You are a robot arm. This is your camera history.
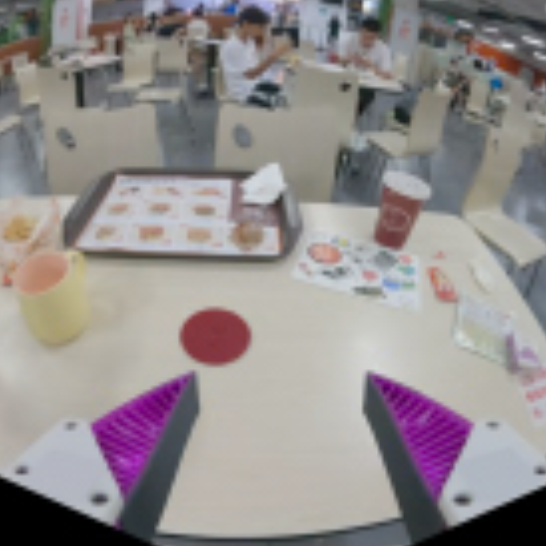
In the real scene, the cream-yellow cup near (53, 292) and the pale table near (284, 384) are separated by 29 centimetres, point to point.
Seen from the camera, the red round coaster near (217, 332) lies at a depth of 44 centimetres.
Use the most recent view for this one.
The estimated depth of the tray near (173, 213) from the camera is 62 centimetres.
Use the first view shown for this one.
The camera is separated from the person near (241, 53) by 218 centimetres.
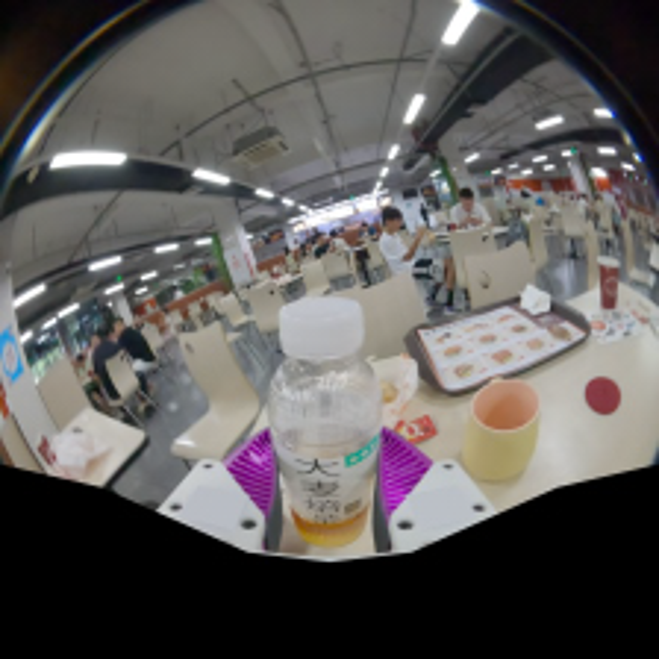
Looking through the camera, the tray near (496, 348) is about 44 centimetres away.
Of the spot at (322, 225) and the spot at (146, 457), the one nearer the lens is the spot at (146, 457).
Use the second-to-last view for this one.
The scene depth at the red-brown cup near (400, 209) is 56 centimetres.
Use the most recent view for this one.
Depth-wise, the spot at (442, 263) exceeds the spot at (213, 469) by 222 centimetres.
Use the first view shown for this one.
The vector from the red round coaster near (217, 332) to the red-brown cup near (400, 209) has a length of 36 centimetres.
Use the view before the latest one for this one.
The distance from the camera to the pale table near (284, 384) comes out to 40 centimetres.
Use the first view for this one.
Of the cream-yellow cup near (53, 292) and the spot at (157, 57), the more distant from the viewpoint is the spot at (157, 57).
